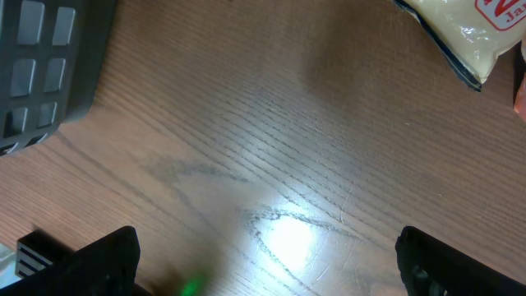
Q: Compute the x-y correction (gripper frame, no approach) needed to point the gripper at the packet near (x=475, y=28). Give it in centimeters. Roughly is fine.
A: Go 11 cm right and 7 cm up.
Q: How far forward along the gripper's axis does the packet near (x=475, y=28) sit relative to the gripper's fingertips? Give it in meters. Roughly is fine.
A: The packet near (x=475, y=28): 0.07 m.
